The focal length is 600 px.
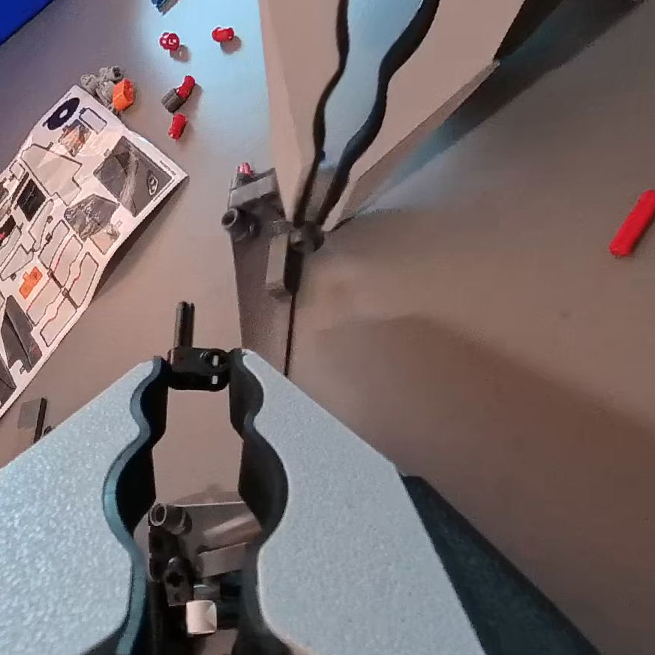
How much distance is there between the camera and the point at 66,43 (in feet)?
1.312

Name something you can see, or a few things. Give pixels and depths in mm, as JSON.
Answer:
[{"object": "sticker sheet", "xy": [45, 248], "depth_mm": 295}, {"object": "red beam", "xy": [636, 223], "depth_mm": 162}]

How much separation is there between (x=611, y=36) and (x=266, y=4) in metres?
0.092

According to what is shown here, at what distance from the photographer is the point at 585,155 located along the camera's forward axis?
0.182 meters

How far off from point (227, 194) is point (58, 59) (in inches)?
9.28

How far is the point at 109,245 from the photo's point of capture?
0.874 ft

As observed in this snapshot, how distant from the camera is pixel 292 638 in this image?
66mm

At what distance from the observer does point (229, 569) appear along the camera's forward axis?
0.529 ft

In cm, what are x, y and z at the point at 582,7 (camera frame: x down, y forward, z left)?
(-8.5, 20.3, -6.5)

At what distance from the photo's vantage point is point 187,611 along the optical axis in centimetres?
15.2

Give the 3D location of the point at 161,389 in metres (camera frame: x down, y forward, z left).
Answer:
(0.013, 0.119, 0.035)

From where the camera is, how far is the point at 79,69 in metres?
0.374

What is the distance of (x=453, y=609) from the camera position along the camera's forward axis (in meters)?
0.074
